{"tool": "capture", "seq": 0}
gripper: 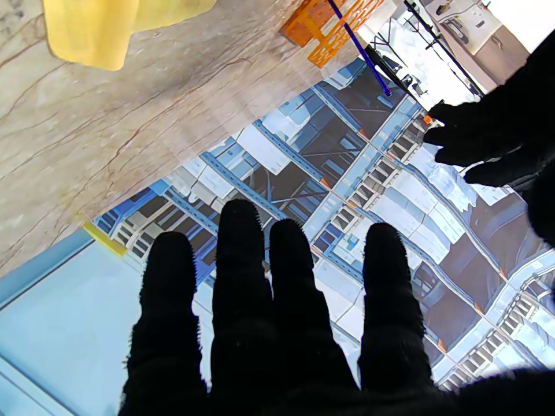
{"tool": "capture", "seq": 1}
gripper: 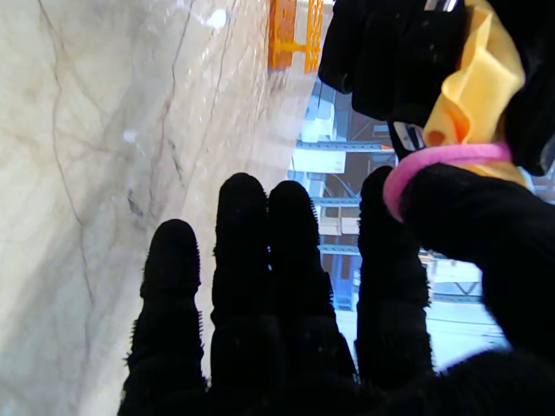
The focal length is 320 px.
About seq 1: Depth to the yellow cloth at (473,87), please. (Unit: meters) ~0.096 m
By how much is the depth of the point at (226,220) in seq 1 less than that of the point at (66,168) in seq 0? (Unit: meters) 0.190 m
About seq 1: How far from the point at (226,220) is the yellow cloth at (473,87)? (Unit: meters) ~0.096 m
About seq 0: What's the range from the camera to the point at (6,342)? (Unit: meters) ~0.379 m
